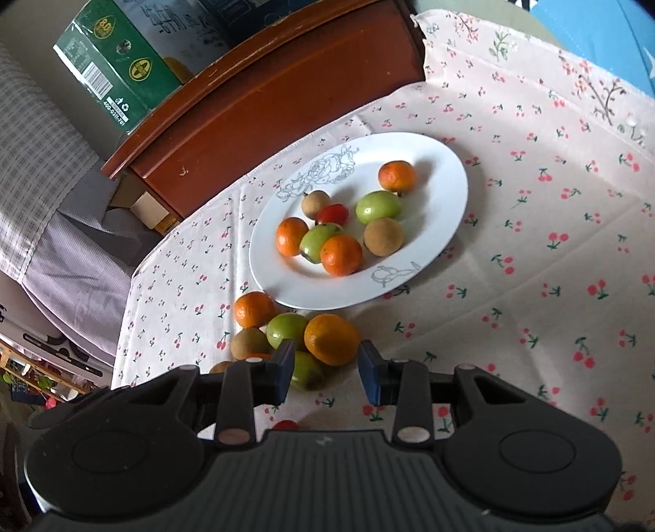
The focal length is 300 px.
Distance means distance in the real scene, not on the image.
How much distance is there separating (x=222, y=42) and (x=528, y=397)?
677mm

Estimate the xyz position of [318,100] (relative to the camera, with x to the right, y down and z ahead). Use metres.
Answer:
(-0.007, -0.229, 0.353)

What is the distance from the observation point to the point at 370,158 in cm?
29.0

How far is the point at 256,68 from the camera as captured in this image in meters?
0.302

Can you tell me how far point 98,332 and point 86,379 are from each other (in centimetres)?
28.4

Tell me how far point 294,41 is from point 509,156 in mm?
272

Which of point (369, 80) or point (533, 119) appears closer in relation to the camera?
point (533, 119)

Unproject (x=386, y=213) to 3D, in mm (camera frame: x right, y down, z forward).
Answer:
(45, -45, 215)

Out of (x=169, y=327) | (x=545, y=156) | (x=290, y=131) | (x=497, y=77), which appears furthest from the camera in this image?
(x=290, y=131)

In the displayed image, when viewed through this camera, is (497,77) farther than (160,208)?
No

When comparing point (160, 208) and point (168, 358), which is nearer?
point (168, 358)

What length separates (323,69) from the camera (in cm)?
32.0

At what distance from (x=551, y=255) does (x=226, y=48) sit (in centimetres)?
62.5

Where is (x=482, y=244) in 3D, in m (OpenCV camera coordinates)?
(0.106, -0.021, 0.185)

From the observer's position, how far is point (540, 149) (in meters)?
0.197

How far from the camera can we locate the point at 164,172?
0.379 m

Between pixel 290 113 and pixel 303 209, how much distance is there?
0.605 ft

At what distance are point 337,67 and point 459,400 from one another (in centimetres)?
38.8

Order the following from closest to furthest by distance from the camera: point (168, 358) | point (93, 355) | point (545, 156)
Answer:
point (545, 156)
point (168, 358)
point (93, 355)

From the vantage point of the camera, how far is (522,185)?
7.50 inches

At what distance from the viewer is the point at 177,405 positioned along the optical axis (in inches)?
2.52

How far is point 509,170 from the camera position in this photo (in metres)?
0.205

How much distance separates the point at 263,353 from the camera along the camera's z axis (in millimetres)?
205
